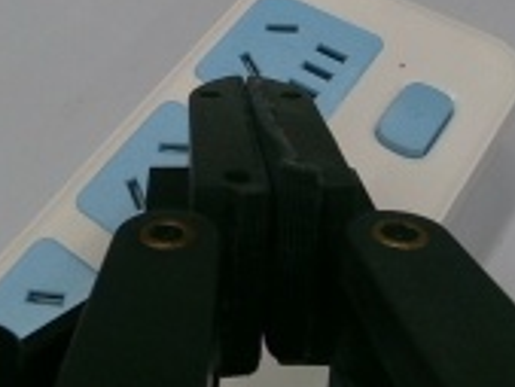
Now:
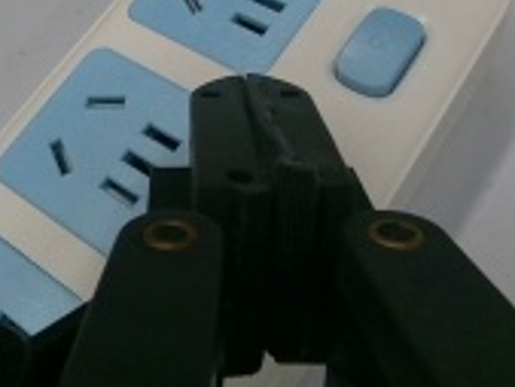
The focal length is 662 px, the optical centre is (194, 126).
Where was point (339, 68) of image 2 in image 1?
[381, 132]
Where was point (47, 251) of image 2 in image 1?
hidden
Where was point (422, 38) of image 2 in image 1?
[450, 110]
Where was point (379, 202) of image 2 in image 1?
hidden
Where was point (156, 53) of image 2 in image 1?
hidden
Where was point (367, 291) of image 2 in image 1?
on the gripper
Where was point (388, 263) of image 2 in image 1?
on the gripper
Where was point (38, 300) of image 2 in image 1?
hidden
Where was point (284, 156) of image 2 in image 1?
on the gripper
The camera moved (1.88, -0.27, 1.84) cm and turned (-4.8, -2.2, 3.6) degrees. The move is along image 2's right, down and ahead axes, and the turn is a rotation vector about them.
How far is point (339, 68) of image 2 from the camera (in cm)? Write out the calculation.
In image 1: (381, 132)
Lens distortion: small
Corrected for the turn = (381, 132) rotated by (4.8, 2.2, -3.6) degrees = (408, 63)
Parallax in x = 408 - 339 = 69 px
Pixels from centre = 408 - 194 = 214 px
Depth = (focal length * move right - pixels from centre * move ahead) / parallax = (662 * 1.88 - 214 * 1.84) / 69 = (1244.56 - 393.76) / 69 = 850.8 / 69 = 12.3 cm
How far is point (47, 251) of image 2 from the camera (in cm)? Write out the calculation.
In image 1: hidden, so can't triangulate
Depth by eye ~ 11.7 cm
